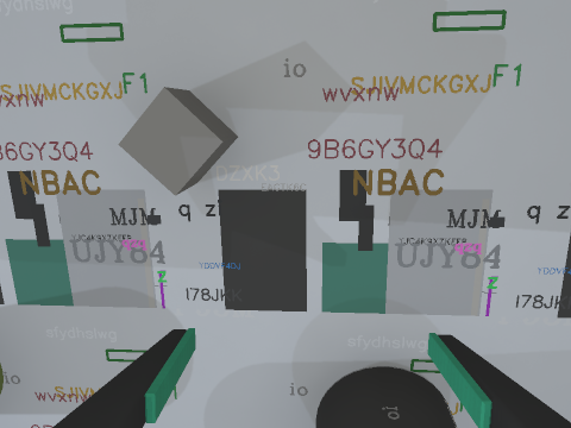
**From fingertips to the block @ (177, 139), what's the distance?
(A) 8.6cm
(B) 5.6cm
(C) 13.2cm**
A

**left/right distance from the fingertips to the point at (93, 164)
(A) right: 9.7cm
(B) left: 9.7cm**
B

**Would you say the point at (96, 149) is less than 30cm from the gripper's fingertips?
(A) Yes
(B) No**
A

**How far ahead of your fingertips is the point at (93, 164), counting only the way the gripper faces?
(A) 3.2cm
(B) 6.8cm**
B

